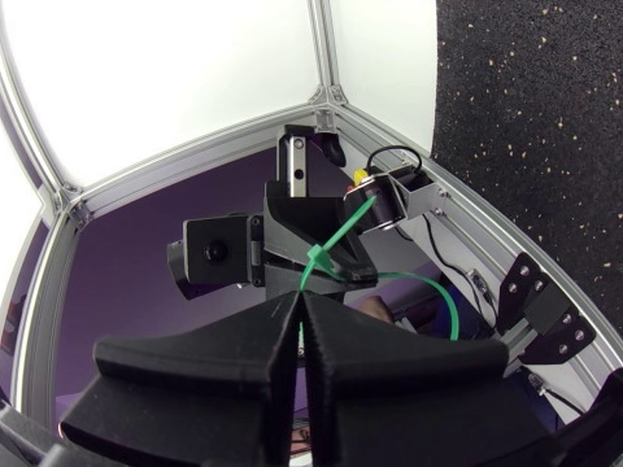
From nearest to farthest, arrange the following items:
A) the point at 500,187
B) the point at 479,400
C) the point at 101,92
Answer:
the point at 479,400 < the point at 500,187 < the point at 101,92

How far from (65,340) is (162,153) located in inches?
60.63

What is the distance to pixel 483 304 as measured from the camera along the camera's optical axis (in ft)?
1.49

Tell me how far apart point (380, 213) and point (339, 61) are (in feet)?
1.45

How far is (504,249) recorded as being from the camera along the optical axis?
341mm

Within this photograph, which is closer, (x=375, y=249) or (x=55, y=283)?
(x=55, y=283)

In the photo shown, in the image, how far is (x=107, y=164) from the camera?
1.921ft

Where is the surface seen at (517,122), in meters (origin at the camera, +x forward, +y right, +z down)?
(0.267, 0.243, -0.126)

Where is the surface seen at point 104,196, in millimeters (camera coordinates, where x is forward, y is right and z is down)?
(599, -514, -86)

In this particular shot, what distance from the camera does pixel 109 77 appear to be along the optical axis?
18.46 inches

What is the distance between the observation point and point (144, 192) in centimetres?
64.1

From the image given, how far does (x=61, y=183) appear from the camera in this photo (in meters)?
0.53

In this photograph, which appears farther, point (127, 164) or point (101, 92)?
point (127, 164)

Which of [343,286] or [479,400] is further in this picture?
[343,286]

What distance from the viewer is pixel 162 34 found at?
0.47 m

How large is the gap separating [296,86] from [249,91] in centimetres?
12.0

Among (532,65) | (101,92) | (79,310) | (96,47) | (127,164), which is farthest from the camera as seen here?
(79,310)

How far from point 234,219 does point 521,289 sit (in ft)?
1.19

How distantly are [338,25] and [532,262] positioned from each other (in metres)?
0.60

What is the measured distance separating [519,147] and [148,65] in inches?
27.48

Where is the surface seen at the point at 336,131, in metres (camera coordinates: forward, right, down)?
(0.713, 0.065, -0.256)

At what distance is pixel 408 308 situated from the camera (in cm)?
170.4

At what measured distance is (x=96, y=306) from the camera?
1431 millimetres
